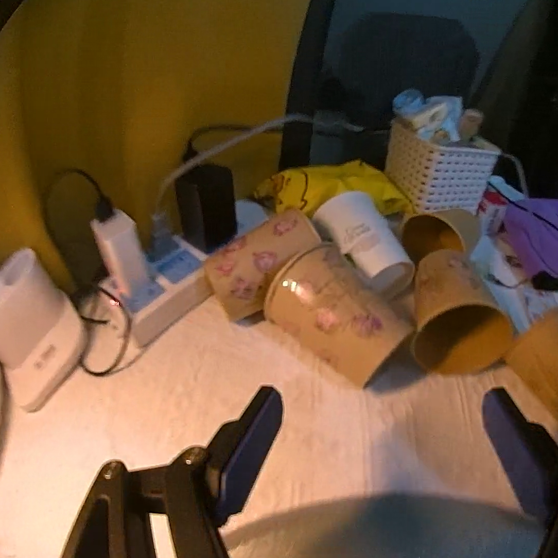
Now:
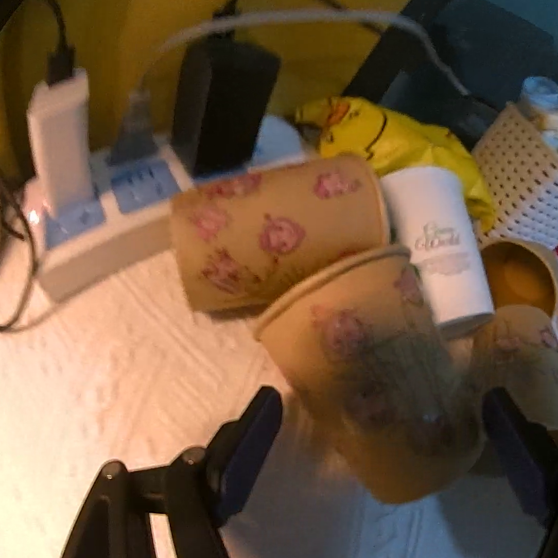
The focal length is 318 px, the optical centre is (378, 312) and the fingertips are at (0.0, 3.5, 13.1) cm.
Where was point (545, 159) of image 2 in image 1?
[425, 150]
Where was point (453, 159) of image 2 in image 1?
[361, 180]
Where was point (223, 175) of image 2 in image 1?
[224, 245]
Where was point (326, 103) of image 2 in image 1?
[269, 180]
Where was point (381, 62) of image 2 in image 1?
[291, 142]
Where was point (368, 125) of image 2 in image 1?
[298, 184]
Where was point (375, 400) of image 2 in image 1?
[328, 315]
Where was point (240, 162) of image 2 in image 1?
[231, 236]
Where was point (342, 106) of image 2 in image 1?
[279, 179]
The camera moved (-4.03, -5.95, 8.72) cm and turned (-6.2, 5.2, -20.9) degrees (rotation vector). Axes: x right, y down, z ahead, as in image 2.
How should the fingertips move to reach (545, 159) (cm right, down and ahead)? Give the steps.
Match in image 1: (425, 150)
Lens distortion: too large to triangulate
Depth ≈ 19.7 cm
Right of the camera ≈ 12.7 cm
Down from the camera ≈ -11.6 cm
Offset = (right, down, depth) - fingertips = (12.7, -11.6, 19.7) - (0.0, 3.5, 13.1) = (12.7, -15.1, 6.6) cm
Would the fingertips close on that exact spot? no
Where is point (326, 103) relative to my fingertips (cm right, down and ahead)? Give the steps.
Match in image 1: (269, 180)
Lens distortion: significant, but it mostly cancels in the depth
Corrected for the turn = (269, 180) rotated by (6.2, -5.2, 20.9) degrees = (295, 94)
Disparity in x = 295 - 326 = -31 px
Pixels from centre = 295 - 378 = -83 px
Depth = (focal length × move right - pixels from centre × move ahead) / disparity = (318 × (-4.03) - (-83) × 8.72) / (-31) = (-1281.54 - (-723.76)) / (-31) = -557.78 / (-31) = 18.0 cm
Right of the camera ≈ -3.5 cm
Down from the camera ≈ -14.2 cm
Offset = (right, down, depth) - fingertips = (-3.5, -14.2, 18.0) - (0.0, 3.5, 13.1) = (-3.5, -17.7, 4.9) cm
Would the fingertips close on that exact spot? no
